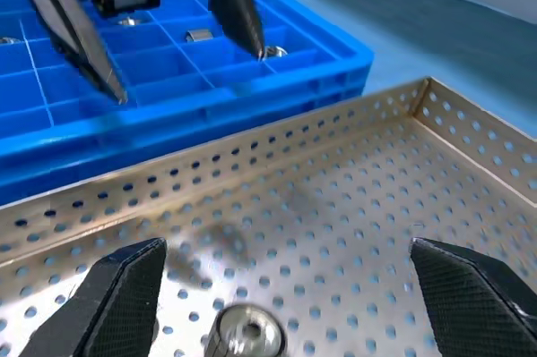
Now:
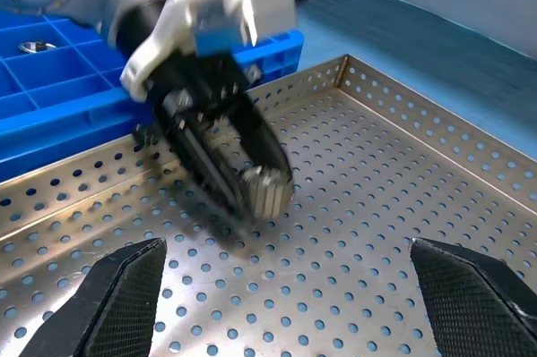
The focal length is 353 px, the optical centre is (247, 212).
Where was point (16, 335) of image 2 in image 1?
out of view
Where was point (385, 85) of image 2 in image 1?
[475, 118]
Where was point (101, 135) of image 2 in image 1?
[115, 160]
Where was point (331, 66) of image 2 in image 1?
[406, 90]
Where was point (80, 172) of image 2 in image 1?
[83, 201]
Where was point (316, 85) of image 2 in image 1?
[385, 113]
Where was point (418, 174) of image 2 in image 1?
[510, 240]
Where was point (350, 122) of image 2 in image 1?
[424, 161]
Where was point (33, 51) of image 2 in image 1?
hidden
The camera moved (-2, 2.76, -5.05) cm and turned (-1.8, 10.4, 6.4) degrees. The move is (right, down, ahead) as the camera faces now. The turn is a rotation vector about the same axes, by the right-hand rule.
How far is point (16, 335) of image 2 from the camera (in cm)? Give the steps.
Match in image 1: out of view, so can't triangulate
Depth ≈ 18.6 cm
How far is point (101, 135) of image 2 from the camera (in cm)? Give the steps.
Match in image 1: (115, 160)
Lens distortion: small
Corrected for the turn = (115, 160) rotated by (1.8, -10.4, -6.4) degrees = (29, 164)
Shift in x = 29 - 101 = -72 px
Pixels from centre = 29 - 247 = -218 px
Depth = (focal length × move right - pixels from centre × move ahead) / shift = (353 × (-2) - (-218) × (-5.05)) / (-72) = (-706 - 1100.9) / (-72) = -1806.9 / (-72) = 25.1 cm
